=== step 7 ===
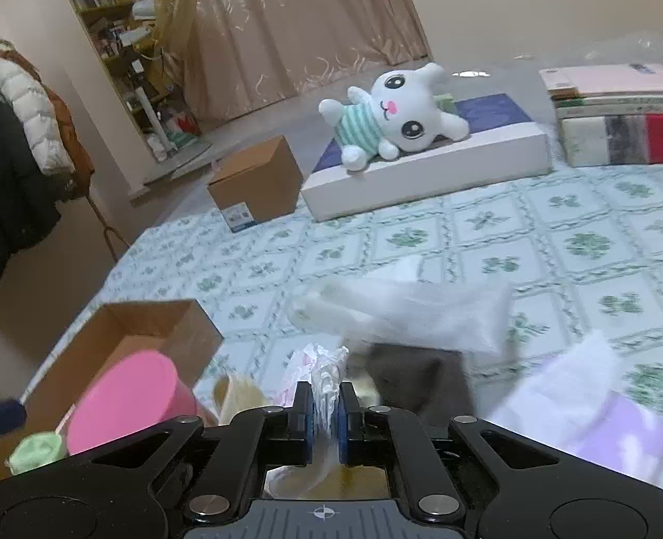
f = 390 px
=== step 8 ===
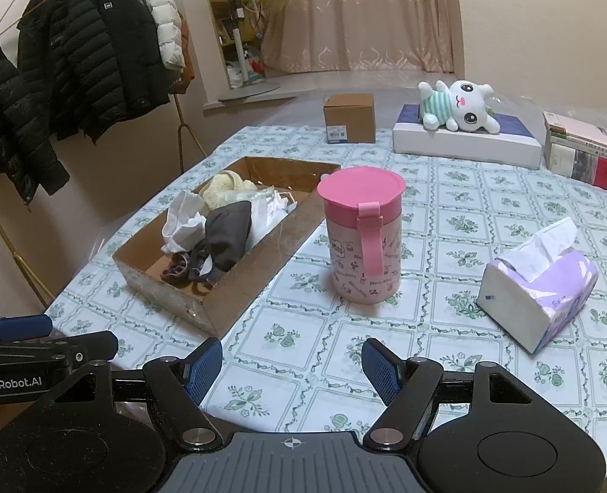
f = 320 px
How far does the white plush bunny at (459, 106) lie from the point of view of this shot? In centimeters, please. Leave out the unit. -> 59.8
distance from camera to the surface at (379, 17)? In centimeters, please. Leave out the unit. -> 174.4
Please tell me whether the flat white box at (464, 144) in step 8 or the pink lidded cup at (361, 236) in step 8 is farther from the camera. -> flat white box
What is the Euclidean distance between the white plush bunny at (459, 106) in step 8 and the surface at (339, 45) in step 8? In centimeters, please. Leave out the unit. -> 178.2
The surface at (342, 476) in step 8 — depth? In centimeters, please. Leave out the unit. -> 4.4
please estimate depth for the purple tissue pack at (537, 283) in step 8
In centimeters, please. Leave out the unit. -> 25.4
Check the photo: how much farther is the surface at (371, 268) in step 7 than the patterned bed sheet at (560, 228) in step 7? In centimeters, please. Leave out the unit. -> 7.6
